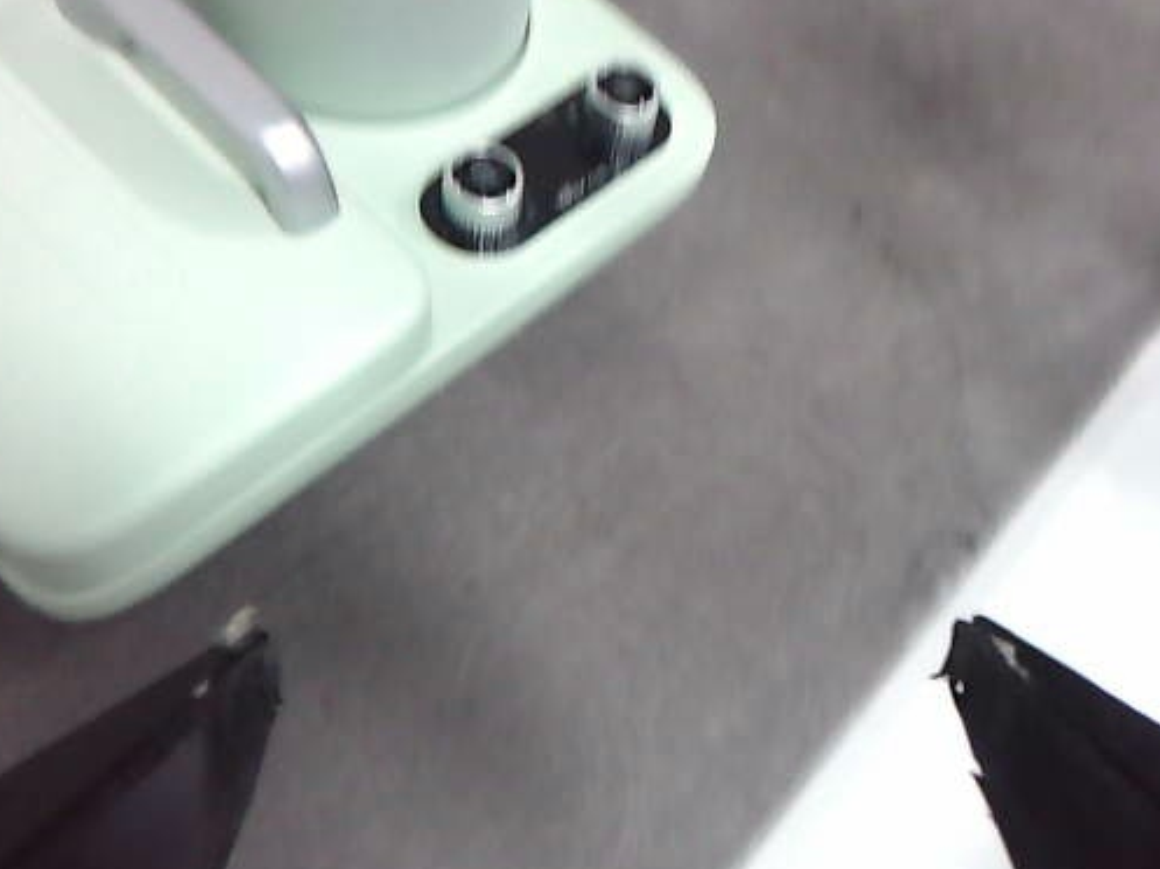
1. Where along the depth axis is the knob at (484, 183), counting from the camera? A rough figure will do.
429 mm.
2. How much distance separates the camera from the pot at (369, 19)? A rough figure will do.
I'd estimate 402 mm.
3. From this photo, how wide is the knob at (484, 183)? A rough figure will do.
It measures about 32 mm.
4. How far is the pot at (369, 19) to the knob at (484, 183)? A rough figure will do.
I'd say 74 mm.
